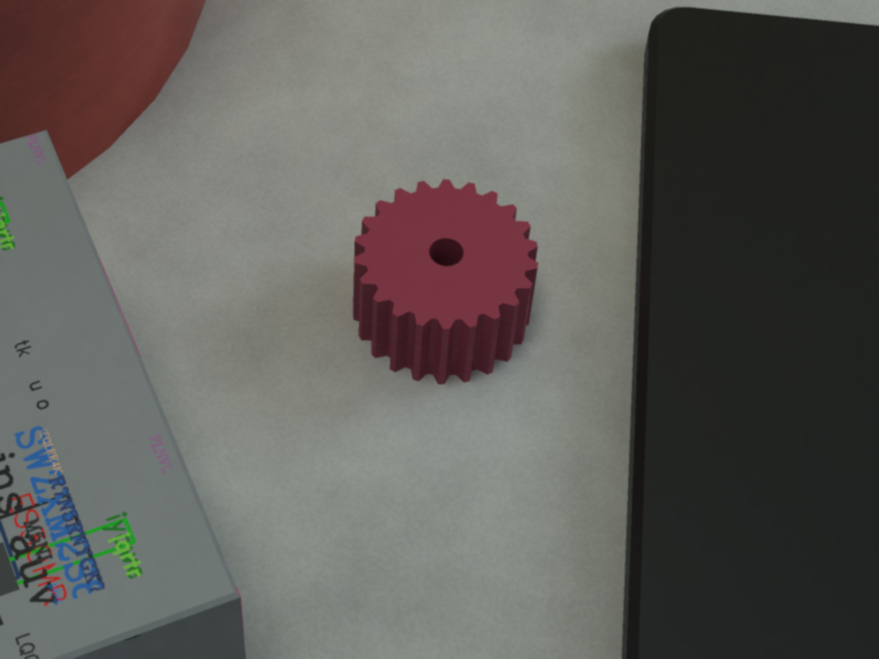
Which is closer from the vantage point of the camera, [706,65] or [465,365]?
[465,365]

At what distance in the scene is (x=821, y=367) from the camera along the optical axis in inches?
15.53

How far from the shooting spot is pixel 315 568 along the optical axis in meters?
0.38

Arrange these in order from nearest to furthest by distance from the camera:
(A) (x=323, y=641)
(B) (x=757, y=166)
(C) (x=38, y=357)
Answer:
(C) (x=38, y=357), (A) (x=323, y=641), (B) (x=757, y=166)

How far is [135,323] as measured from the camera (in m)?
0.41

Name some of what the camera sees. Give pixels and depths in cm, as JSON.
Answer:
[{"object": "gear", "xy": [443, 281], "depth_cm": 39.1}]

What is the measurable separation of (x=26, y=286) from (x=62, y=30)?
0.08m

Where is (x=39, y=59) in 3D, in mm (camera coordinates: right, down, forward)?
(-80, -54, 391)

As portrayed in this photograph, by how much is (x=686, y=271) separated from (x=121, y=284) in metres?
0.12

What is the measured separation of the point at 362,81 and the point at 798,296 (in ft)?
0.37

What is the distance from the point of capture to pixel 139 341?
1.326 ft

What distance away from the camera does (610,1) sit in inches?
18.27

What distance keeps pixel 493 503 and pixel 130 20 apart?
12.8cm

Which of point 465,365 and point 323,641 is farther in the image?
point 465,365

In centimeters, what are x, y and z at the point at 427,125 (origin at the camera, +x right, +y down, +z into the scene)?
(-0.3, -4.6, 44.0)

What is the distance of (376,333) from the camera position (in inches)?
15.63

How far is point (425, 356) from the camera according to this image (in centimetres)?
39.6

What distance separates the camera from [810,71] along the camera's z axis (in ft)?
1.44
